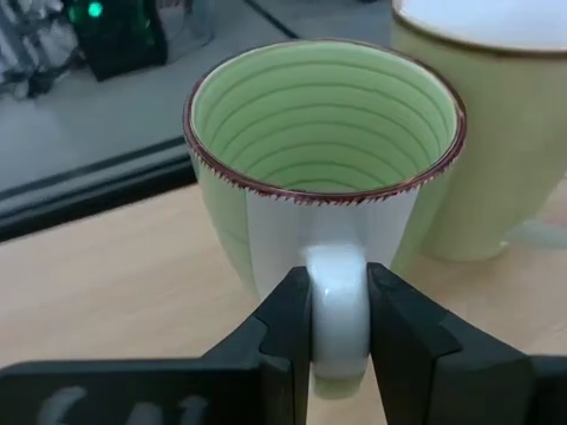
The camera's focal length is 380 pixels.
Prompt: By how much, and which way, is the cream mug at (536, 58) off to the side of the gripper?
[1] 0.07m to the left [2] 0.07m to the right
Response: 2

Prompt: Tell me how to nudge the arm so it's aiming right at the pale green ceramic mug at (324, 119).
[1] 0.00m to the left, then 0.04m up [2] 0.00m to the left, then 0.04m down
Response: 1

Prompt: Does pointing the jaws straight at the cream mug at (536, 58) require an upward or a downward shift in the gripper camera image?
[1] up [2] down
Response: 1

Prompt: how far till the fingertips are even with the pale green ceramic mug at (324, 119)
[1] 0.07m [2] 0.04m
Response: 1

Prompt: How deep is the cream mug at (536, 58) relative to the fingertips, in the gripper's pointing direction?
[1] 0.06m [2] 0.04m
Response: 2

